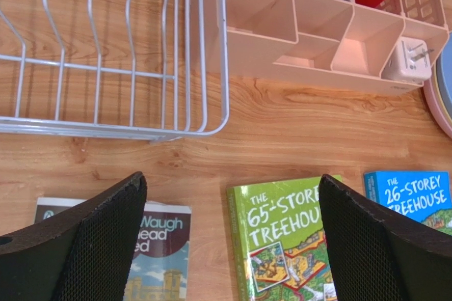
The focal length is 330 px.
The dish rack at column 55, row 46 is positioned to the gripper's left.
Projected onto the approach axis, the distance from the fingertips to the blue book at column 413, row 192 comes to 0.14 metres.
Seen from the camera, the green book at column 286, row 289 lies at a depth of 0.33 metres.
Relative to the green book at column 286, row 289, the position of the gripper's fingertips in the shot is higher.
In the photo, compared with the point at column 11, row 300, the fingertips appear higher.
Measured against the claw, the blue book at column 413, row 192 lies right.
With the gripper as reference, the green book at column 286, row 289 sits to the right.
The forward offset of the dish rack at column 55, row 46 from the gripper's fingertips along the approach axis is 0.19 metres.
